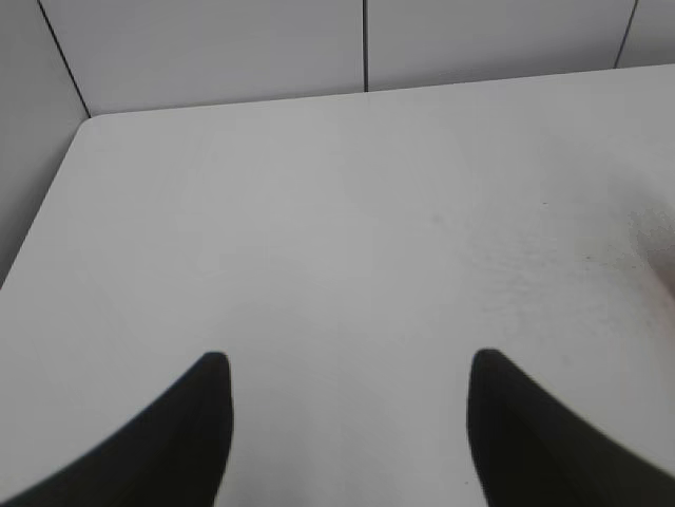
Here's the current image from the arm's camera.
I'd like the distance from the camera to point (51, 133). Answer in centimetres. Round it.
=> Depth: 64 centimetres.
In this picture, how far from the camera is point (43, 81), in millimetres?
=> Somewhere near 624 millimetres.
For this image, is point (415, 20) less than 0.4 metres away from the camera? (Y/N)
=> N
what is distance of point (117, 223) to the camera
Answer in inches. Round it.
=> I'd estimate 22 inches.
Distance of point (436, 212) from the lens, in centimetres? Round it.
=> 56 centimetres, roughly.
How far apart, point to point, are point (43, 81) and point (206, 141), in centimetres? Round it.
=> It comes to 20 centimetres.
